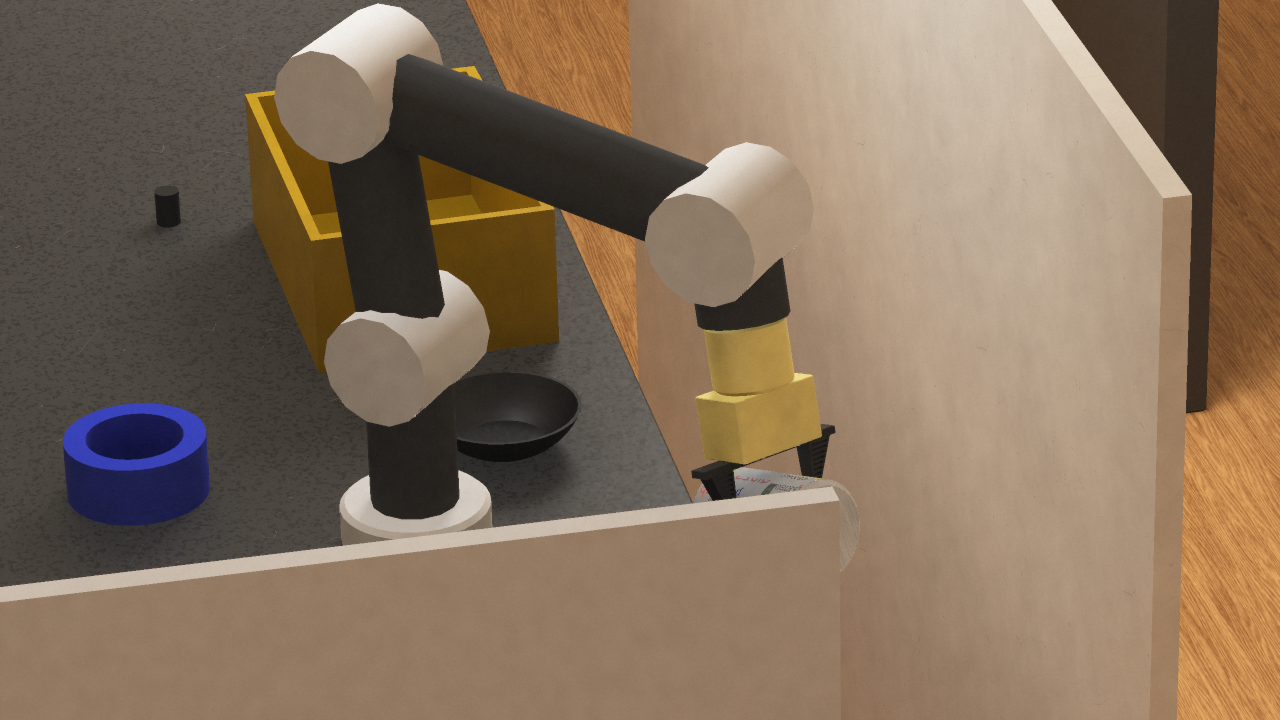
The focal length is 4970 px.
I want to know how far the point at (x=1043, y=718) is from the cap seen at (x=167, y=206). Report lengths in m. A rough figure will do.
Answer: 1.0
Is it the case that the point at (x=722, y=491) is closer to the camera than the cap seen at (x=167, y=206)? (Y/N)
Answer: Y
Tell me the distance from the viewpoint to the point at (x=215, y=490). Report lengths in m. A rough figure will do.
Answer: 3.9
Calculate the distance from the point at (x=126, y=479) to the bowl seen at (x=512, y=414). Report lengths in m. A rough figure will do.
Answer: 0.3
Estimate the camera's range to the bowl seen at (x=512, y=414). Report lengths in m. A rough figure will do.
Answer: 3.9
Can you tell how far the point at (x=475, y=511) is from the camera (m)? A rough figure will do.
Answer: 3.7
